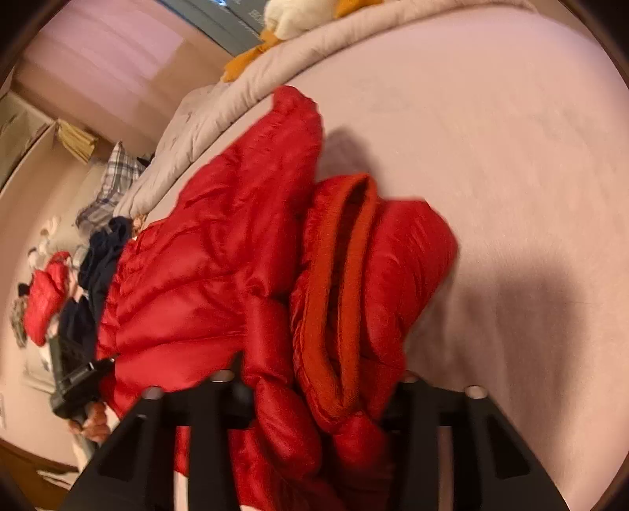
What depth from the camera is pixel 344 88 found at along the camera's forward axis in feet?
0.882

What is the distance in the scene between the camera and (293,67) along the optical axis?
408 millimetres

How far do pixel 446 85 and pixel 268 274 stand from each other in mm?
249

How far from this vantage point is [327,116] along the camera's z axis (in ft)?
0.852

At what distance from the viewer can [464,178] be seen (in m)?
0.127

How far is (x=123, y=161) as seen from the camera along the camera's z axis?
956mm

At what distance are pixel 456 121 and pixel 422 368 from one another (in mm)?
184

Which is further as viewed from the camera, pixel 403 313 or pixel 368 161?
pixel 368 161

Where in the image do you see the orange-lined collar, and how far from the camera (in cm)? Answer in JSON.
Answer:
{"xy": [346, 283], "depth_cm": 8.7}

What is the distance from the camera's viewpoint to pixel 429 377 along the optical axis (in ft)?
0.337

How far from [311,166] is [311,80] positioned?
15.05 inches

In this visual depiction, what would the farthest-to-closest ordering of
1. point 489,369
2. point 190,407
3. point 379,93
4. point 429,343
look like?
1. point 379,93
2. point 429,343
3. point 489,369
4. point 190,407

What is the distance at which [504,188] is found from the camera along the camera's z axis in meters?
0.107

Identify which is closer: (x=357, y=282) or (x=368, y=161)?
(x=357, y=282)

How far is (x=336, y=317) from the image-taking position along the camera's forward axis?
84 mm

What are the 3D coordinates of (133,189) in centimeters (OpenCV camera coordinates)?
(-79.7, -35.7, 81.0)

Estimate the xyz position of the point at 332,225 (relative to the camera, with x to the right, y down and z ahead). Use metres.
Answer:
(0.008, -0.018, 0.099)
